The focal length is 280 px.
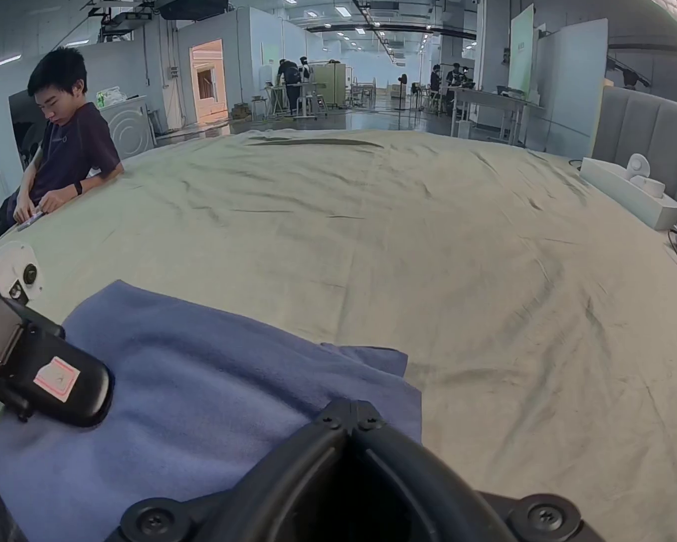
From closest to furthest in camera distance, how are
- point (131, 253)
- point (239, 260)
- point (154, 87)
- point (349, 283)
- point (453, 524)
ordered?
point (453, 524) < point (349, 283) < point (239, 260) < point (131, 253) < point (154, 87)

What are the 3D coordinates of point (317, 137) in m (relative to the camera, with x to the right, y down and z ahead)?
(-0.065, -0.397, 0.786)

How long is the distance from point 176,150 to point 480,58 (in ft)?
19.35

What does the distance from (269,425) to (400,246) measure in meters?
0.21

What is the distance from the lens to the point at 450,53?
15.998ft

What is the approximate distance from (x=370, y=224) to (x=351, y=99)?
21.895 ft

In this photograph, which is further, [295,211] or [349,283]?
[295,211]

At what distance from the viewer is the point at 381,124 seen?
14.000 feet

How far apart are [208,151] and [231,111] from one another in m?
6.68

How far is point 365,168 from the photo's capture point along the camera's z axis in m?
0.50

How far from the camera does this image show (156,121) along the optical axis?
5.63 m

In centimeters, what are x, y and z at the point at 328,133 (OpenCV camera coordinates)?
(-3.4, -44.8, 85.8)

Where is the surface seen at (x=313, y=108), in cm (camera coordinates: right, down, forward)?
(-53.7, -335.1, 527.2)

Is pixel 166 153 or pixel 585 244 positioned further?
pixel 166 153

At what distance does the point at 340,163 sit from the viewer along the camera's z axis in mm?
525

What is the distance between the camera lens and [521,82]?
271.7 centimetres

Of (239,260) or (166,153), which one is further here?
(166,153)

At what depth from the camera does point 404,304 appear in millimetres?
212

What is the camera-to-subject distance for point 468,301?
8.32 inches

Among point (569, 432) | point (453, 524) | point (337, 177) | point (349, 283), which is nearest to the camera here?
point (453, 524)

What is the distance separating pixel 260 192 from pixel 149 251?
0.19 m

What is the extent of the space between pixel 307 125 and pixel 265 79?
9.478ft

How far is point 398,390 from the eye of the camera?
5.66 inches
